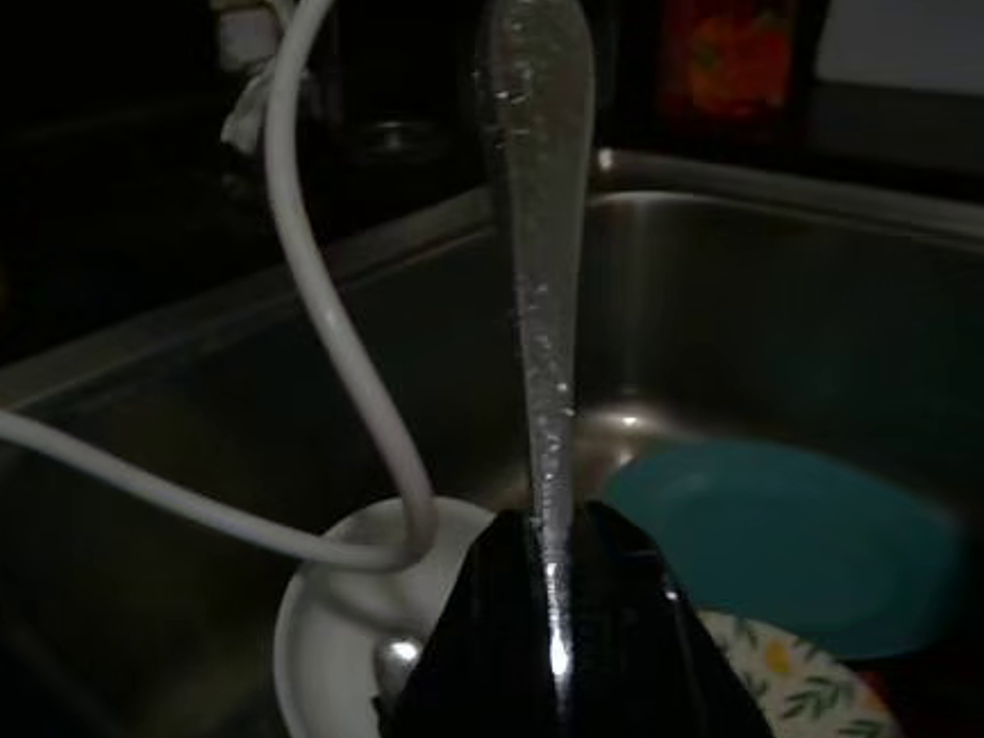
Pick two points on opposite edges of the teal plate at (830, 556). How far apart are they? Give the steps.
Physical size ≈ 19.5 cm
Opposite edges: (611, 477), (955, 601)
Size in the image = sqrt((955 - 611)^2 + (601 - 477)^2) = 366 px
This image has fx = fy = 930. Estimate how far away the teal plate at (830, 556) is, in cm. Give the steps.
Depth = focal length * physical size / size in the image = 930 * 19.5 / 366 = 49.5 cm
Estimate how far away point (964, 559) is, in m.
0.49
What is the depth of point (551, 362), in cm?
10.7
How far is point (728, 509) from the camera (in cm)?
53.7
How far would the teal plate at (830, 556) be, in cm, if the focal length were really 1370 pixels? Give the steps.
Depth = focal length * physical size / size in the image = 1370 * 19.5 / 366 = 73.0 cm
